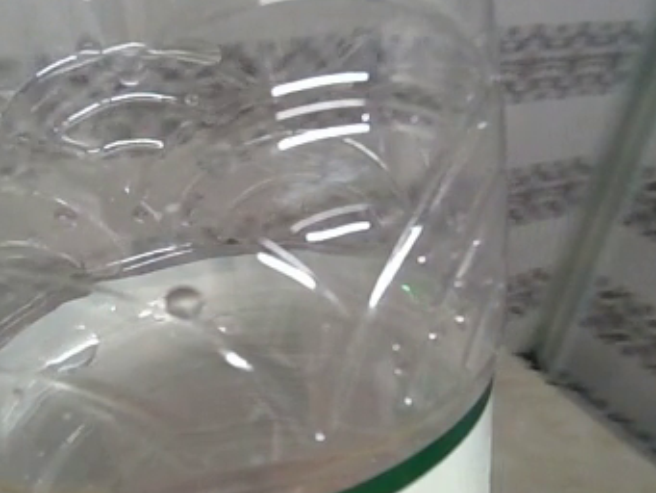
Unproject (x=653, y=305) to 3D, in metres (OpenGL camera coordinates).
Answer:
(0.340, -0.063, -0.825)

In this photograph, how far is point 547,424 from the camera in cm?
79.2

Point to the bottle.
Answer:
[233, 318]

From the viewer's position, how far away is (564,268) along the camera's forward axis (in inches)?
34.44

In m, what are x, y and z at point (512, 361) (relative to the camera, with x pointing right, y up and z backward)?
(0.209, -0.131, -0.879)

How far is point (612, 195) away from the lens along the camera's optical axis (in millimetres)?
826

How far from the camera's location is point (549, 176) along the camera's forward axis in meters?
0.783

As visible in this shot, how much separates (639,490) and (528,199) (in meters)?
0.298

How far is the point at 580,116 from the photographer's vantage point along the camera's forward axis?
2.504 ft

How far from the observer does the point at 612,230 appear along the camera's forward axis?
0.842 m

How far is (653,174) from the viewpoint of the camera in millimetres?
799

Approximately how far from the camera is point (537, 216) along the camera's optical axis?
31.80 inches
